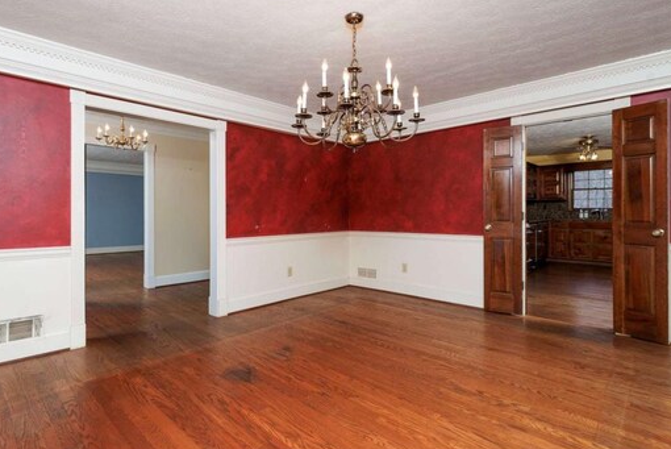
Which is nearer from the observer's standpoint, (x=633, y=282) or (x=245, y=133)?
(x=633, y=282)

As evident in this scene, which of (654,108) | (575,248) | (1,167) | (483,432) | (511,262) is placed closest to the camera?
(483,432)

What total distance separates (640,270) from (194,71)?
4.83m

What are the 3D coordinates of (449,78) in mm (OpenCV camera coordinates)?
(1214, -1568, 3951)

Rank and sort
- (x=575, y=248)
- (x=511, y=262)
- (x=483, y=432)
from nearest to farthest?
(x=483, y=432) < (x=511, y=262) < (x=575, y=248)

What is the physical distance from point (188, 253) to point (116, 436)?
4.82m

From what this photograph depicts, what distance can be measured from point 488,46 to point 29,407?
4.32 meters

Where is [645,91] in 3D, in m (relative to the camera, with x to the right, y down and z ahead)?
(2.97, -1.28, 3.58)

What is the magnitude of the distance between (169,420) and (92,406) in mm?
581

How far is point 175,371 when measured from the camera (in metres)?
2.87

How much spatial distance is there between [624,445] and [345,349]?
1.98 m

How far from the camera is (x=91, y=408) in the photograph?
231cm

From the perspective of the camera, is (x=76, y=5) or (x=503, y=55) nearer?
(x=76, y=5)

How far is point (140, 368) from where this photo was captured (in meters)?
2.93

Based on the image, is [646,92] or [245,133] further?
[245,133]

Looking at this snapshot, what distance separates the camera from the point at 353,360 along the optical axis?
123 inches

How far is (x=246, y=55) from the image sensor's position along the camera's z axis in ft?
10.9

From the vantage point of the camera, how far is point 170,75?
149 inches

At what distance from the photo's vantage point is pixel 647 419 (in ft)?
7.36

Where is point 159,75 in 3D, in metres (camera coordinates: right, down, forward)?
(-1.80, -1.52, 3.72)

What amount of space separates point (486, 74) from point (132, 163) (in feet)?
34.2

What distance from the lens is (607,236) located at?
8.31m

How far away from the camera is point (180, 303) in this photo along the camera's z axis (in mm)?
4998
